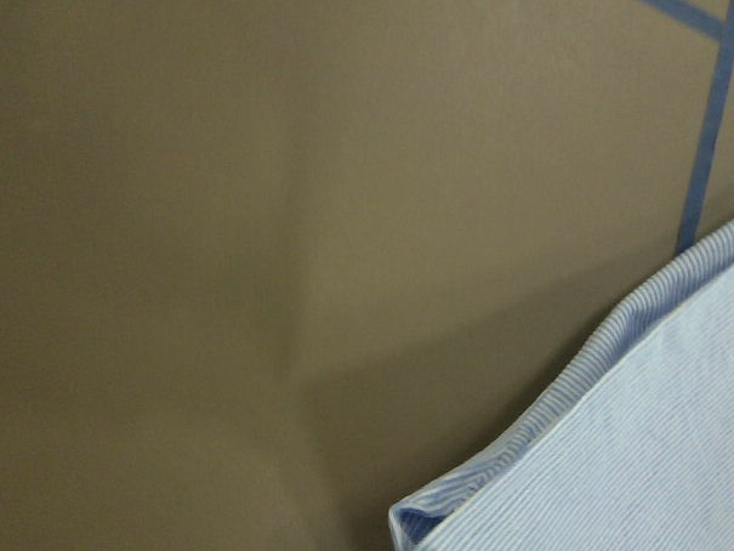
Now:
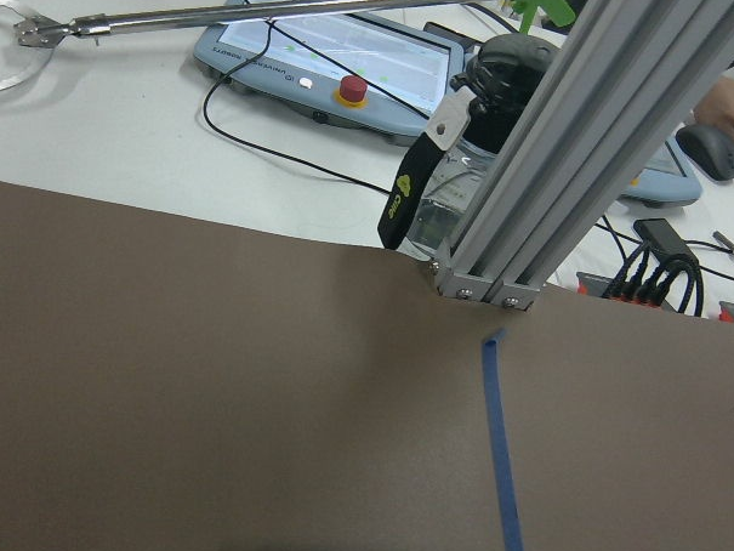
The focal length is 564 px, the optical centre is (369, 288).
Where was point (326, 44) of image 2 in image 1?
out of view
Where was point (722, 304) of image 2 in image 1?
out of view
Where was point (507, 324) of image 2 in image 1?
out of view
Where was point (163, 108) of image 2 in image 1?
out of view
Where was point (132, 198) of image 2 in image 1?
out of view
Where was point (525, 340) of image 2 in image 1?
out of view
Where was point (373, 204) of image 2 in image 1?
out of view
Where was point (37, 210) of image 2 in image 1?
out of view
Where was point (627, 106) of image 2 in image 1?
out of view
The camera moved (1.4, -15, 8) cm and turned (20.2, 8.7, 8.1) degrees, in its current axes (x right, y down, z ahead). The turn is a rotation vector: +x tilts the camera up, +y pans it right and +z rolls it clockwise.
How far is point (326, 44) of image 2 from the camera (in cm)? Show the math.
Match in image 1: out of view, so can't triangulate
Depth by eye ≈ 66.6 cm
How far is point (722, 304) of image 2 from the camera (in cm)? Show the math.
Match in image 1: out of view, so can't triangulate
Depth by eye ≈ 60.9 cm
